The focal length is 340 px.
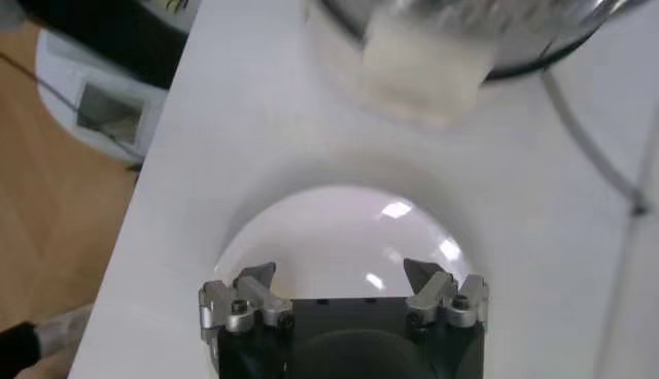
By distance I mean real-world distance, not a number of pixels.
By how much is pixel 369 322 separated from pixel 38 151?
4.764 ft

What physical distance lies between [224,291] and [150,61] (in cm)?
90.3

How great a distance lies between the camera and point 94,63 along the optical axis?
908 millimetres

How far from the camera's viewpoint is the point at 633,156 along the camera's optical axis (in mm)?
433

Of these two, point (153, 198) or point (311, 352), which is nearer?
point (311, 352)

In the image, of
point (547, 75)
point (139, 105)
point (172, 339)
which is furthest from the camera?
point (139, 105)

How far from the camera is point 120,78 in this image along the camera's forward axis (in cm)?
91.3

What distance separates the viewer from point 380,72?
22.7cm

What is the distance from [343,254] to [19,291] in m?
1.306

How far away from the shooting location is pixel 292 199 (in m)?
0.385

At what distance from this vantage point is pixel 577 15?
0.692 ft

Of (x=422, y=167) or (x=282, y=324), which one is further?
(x=422, y=167)

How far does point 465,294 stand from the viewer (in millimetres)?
165

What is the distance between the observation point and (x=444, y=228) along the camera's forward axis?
415mm

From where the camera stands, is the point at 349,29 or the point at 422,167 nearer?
the point at 349,29

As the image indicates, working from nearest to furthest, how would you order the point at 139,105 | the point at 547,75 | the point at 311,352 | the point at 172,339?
1. the point at 311,352
2. the point at 172,339
3. the point at 547,75
4. the point at 139,105

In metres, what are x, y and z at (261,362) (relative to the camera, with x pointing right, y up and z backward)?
(-0.026, -0.062, -0.126)

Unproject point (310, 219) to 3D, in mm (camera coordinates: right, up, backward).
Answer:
(-25, -28, -395)

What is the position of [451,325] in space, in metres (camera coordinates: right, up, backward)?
(0.053, -0.058, -0.150)

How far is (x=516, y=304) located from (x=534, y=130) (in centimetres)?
22.0

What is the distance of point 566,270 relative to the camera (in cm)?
42.0

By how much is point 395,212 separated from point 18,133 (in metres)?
1.405

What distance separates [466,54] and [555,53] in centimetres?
6.4
